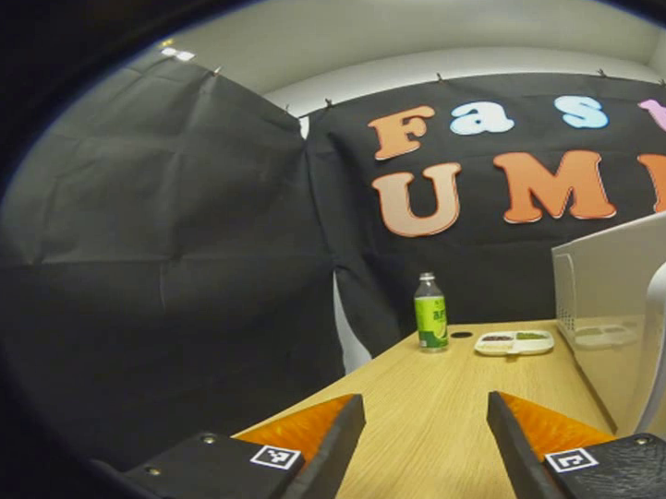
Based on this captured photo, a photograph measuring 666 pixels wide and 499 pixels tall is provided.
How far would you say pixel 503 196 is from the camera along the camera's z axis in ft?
2.609

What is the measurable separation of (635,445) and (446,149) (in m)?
1.048

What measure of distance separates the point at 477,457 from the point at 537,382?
0.208 metres

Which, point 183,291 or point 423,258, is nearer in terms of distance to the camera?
point 183,291

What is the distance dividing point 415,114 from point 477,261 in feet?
2.232

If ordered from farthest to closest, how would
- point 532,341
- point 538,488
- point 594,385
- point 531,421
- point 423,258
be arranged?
point 423,258 → point 532,341 → point 594,385 → point 531,421 → point 538,488

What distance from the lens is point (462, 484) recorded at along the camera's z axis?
0.500ft

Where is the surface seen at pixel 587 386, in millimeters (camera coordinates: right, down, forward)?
(330, 208, 242)

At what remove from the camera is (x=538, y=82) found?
2.298ft

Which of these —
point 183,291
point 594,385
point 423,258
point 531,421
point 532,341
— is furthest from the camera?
point 423,258

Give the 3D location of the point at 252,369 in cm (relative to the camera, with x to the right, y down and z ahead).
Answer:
(-25.7, 37.8, 78.0)

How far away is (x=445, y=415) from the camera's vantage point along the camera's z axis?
0.290 metres

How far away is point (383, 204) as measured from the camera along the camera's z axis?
1.049 metres

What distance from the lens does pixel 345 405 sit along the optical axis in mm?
127

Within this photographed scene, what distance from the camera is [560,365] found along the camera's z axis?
340 mm

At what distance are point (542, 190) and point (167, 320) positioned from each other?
1120 millimetres

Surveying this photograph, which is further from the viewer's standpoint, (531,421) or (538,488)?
(531,421)

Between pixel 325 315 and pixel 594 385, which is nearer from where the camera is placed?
pixel 594 385

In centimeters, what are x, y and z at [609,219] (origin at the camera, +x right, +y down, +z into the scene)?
(79.2, -14.1, 58.5)

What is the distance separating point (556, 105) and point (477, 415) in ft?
3.481

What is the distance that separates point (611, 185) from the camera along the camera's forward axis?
1.874 ft

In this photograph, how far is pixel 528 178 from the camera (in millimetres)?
745

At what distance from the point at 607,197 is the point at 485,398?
0.792 m
